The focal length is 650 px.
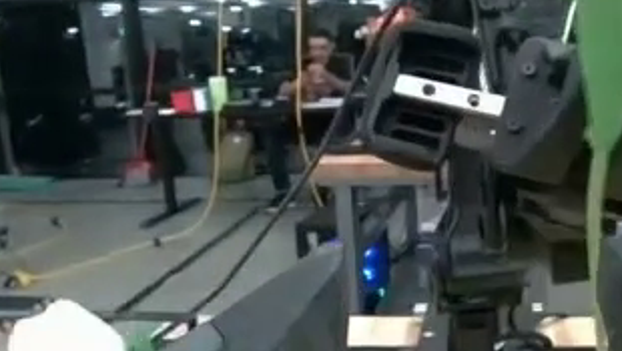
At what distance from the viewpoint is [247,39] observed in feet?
16.03

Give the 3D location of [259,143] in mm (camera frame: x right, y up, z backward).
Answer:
(-346, 233, -4787)

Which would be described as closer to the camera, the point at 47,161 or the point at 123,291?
the point at 123,291

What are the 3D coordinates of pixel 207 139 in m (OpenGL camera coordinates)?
(-0.729, 0.267, -4.930)

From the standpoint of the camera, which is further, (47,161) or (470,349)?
(47,161)

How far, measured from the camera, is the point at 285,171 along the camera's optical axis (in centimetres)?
462.9

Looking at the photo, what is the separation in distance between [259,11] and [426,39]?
15.488 ft

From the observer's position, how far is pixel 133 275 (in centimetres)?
358.7

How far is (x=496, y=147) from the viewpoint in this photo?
261mm

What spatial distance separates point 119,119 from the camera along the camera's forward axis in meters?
5.34

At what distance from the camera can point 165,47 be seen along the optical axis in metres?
5.10

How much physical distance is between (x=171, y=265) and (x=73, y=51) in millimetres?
2294

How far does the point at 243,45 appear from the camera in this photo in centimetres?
491.4

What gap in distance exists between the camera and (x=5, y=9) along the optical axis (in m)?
5.23

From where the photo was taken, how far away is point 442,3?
0.50m

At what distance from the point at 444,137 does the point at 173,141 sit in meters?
4.83

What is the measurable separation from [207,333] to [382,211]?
2758mm

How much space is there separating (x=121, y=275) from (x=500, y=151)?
3.54 metres

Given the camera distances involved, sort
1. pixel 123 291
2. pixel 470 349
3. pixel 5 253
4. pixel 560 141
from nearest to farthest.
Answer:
pixel 560 141 < pixel 470 349 < pixel 123 291 < pixel 5 253

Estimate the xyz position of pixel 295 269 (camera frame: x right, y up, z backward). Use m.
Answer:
(-0.002, -0.013, -0.093)

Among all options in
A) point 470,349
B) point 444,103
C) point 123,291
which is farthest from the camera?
point 123,291

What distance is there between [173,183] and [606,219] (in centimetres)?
486.3

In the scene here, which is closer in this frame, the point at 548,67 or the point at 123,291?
the point at 548,67
